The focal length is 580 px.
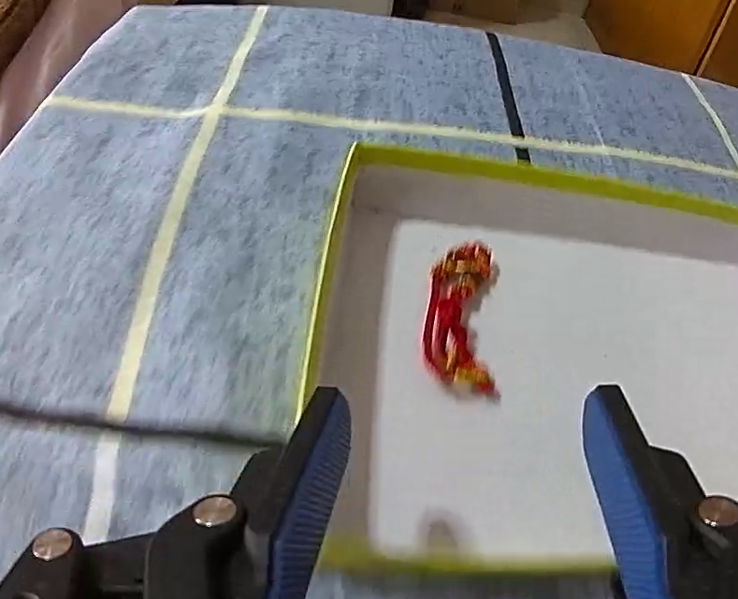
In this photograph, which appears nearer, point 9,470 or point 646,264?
point 9,470

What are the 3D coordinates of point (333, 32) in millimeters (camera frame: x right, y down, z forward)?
(-27, -165, 332)

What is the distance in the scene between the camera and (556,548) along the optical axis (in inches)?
6.16

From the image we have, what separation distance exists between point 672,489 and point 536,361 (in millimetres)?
121

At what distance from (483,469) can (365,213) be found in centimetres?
11.3

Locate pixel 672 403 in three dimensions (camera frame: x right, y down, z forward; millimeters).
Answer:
(111, 41, 189)

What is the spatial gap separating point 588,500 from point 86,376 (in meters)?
0.17

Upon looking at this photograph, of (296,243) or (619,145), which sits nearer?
(296,243)

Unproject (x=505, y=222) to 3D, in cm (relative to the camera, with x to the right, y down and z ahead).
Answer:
(5.7, -3.2, 23.4)

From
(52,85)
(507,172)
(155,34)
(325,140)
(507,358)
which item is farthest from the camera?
(52,85)

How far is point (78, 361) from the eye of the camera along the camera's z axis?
17.9 cm

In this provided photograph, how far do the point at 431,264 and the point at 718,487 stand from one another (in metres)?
0.14

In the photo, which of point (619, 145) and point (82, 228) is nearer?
point (82, 228)

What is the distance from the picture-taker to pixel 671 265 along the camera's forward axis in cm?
23.3

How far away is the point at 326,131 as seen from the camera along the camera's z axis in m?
0.27

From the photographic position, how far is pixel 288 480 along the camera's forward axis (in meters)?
0.09

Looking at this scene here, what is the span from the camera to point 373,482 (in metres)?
0.17

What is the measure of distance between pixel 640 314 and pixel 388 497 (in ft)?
0.42

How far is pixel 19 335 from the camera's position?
7.09 inches

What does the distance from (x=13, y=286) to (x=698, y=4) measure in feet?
3.98

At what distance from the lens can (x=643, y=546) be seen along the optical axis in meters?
0.07

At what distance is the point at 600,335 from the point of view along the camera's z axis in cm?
20.6

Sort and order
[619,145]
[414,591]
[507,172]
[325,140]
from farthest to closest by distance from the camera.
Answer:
[619,145], [325,140], [507,172], [414,591]
